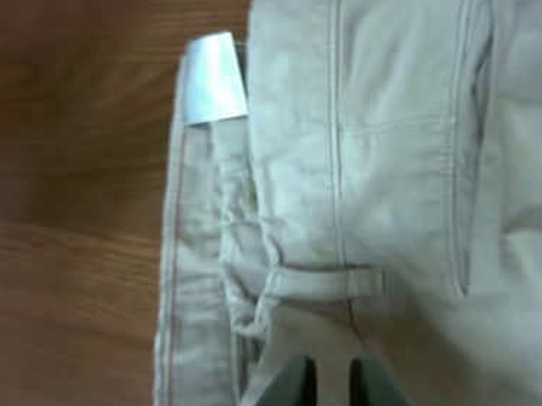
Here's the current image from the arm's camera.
- What left-right shift would put the TCP in line with the beige garment @ (517, 138)? (Unit: inches)
= 2.9 right
- What depth would a depth sensor at the camera report for the beige garment @ (517, 138)? (Unit: inches) Just the number.
= 7.3
- Self-check: in my camera frame, up or down to aim at the beige garment @ (517, 138)?
= up
